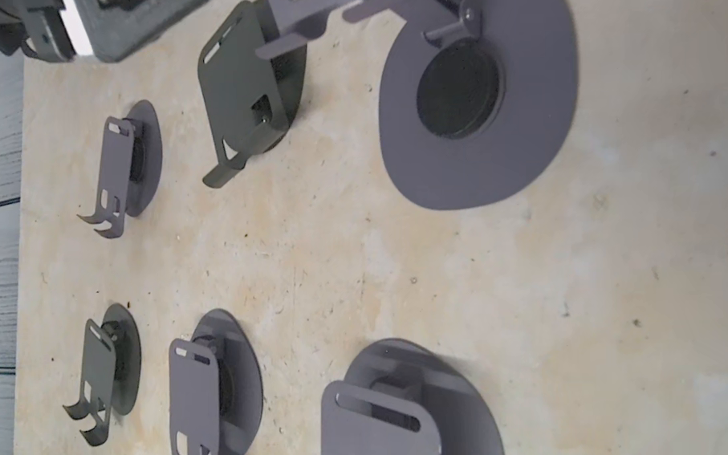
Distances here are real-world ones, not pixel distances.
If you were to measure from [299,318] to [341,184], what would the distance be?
2.69 inches

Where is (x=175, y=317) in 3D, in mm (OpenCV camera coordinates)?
(-132, 59, 360)

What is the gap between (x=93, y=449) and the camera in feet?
1.462

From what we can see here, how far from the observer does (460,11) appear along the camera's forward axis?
210 millimetres

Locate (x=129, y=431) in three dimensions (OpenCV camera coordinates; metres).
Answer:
(-0.185, 0.150, 0.399)

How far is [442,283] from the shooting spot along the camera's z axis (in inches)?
8.72

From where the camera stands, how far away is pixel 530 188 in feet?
0.658

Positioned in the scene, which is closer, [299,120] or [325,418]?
[325,418]

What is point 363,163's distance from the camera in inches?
9.92

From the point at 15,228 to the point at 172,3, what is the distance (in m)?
0.673

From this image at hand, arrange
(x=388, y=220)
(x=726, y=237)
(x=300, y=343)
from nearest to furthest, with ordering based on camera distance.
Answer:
(x=726, y=237) → (x=388, y=220) → (x=300, y=343)

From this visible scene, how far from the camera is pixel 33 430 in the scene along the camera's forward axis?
0.560 meters

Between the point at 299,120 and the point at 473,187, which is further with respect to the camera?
the point at 299,120

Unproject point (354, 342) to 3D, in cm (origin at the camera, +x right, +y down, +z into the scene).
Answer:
(-0.6, 5.0, 25.1)

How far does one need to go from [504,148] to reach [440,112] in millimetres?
30

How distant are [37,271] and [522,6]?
58.0 centimetres

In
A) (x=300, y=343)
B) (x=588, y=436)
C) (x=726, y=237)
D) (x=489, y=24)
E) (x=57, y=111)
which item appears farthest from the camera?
(x=57, y=111)

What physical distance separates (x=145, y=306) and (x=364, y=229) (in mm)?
225

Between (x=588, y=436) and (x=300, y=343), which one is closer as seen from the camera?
(x=588, y=436)

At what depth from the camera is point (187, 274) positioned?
0.350m

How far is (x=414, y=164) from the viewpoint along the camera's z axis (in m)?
0.232

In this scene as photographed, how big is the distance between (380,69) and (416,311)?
101mm

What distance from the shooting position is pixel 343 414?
0.226m
